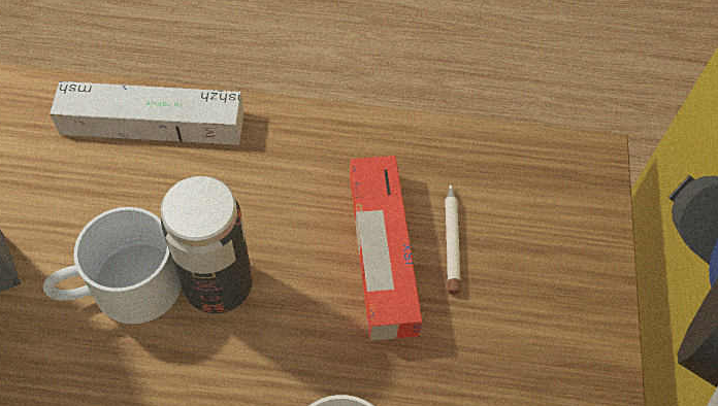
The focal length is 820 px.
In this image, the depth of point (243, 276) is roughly 76.9 cm.
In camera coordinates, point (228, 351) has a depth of 78.3 cm.
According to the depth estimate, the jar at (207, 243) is 68.1 cm from the camera.
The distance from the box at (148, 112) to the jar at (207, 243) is 25.4 cm.
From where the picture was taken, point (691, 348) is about 29.2 cm away.
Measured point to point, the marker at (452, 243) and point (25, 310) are 42.5 cm apart.
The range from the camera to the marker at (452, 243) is 83.7 cm.
